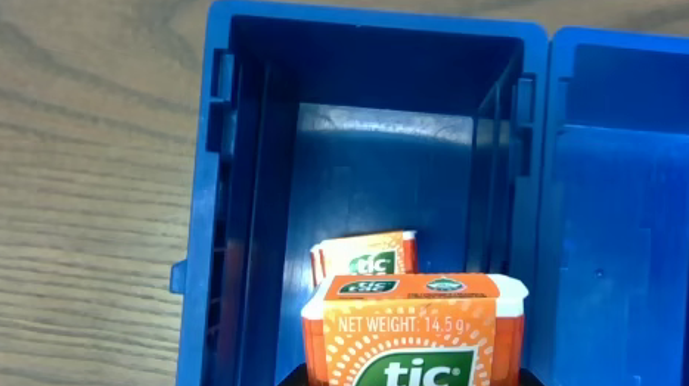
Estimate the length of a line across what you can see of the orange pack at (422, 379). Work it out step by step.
Actual size ≈ 3.4 cm
Edge pixels: (310, 379), (517, 379)
Size in pixels = 517 − 310 = 207 px
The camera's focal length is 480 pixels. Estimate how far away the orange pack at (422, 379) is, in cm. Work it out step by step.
Distance from the camera = focal length × actual size ÷ size in pixels = 480 × 3.4 ÷ 207 = 7.9 cm
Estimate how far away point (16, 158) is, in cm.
21.3
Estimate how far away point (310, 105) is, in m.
0.21
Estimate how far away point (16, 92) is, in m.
0.21
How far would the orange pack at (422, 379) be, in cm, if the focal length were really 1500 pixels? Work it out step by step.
Distance from the camera = focal length × actual size ÷ size in pixels = 1500 × 3.4 ÷ 207 = 24.6 cm
